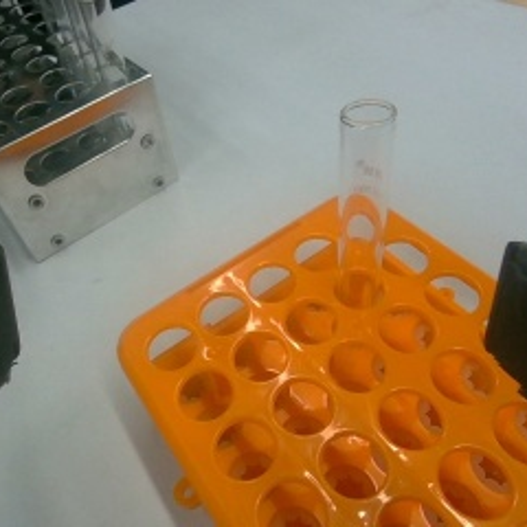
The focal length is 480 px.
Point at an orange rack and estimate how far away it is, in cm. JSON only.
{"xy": [345, 416], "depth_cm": 14.5}
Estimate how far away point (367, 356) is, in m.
0.159
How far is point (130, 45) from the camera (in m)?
0.440
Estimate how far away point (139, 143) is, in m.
0.272
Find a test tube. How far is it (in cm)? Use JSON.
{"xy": [367, 115], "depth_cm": 13.0}
